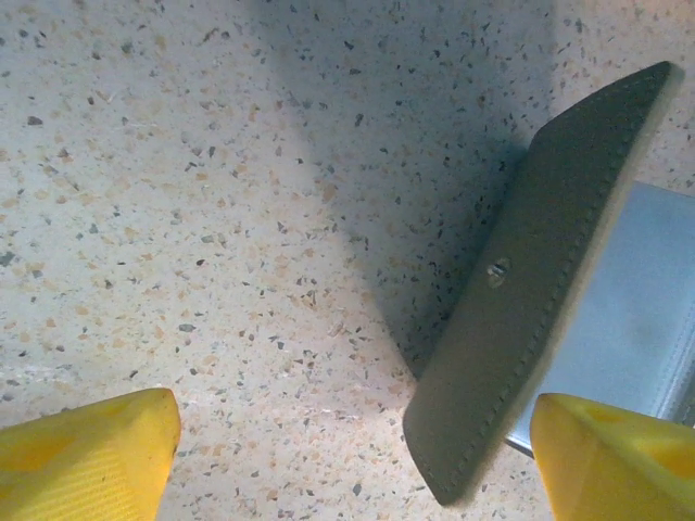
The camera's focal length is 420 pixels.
- finger alignment to the card holder seen at (521, 293) (metres): right by 0.05 and up by 0.01
- approach-axis distance from the jaw tips to the card holder seen at (521, 293) (metres): 0.03
